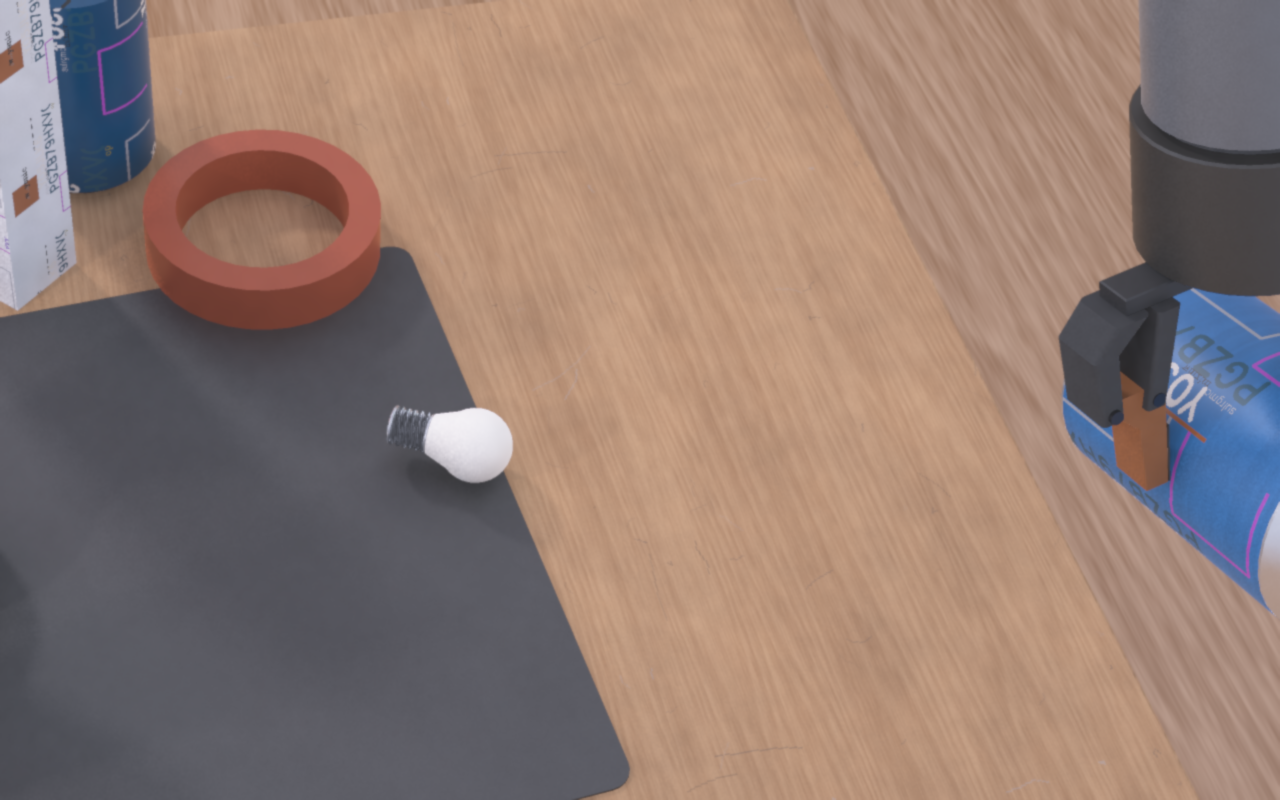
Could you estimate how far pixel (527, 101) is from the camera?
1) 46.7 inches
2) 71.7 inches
1
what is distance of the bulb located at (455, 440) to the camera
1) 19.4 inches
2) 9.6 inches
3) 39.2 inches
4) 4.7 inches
3
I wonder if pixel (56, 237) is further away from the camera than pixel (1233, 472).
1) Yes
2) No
1
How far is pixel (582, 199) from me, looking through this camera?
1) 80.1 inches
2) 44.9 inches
2
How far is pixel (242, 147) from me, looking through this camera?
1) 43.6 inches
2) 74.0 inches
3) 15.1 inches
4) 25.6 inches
1
